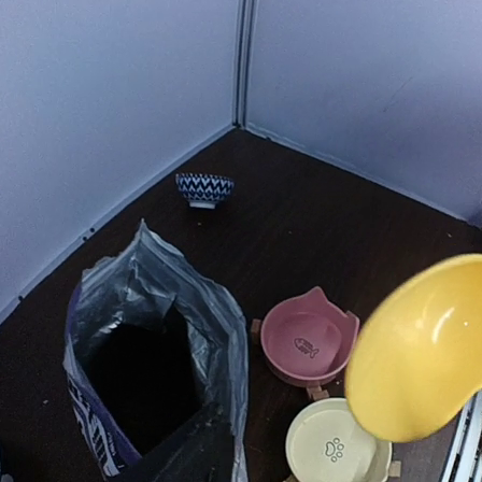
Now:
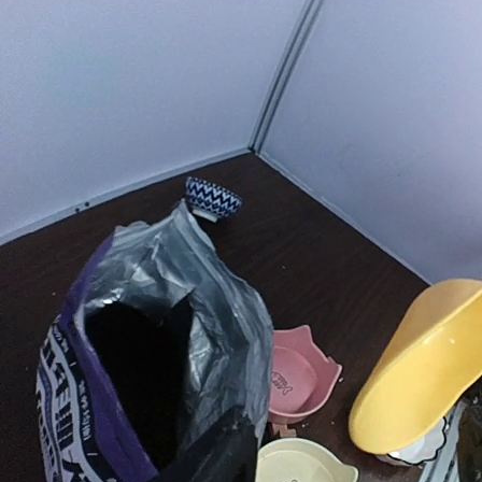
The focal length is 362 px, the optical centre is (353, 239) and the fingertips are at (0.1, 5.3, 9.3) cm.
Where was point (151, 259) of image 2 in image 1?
[135, 279]
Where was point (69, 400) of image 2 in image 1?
[97, 424]
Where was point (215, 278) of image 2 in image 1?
[190, 282]
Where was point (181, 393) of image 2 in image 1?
[195, 390]
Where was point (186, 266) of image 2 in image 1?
[164, 277]
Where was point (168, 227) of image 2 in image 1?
[139, 247]
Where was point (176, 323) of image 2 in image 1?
[177, 327]
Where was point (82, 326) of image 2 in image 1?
[74, 368]
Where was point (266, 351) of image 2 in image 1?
[241, 340]
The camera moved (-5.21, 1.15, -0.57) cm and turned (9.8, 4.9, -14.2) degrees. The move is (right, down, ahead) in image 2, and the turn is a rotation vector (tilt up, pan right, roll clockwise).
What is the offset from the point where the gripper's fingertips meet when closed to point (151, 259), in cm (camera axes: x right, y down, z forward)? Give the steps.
Match in image 1: (135, 279)
Lens distortion: too large to triangulate
Estimated depth ≈ 23.1 cm
Right of the camera ≈ -14.4 cm
Down from the camera ≈ 1.4 cm
Offset = (right, down, depth) - fingertips = (-14.4, 1.4, 23.1) - (0.1, 5.3, 9.3) = (-14.5, -3.9, 13.8) cm
Between the fingers? no
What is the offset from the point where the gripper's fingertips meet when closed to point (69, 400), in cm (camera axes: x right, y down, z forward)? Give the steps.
Match in image 1: (97, 424)
Lens distortion: too large to triangulate
Estimated depth ≈ 15.0 cm
Right of the camera ≈ -16.4 cm
Down from the camera ≈ 9.3 cm
Offset = (right, down, depth) - fingertips = (-16.4, 9.3, 15.0) - (0.1, 5.3, 9.3) = (-16.5, 4.0, 5.7) cm
Between the fingers? no
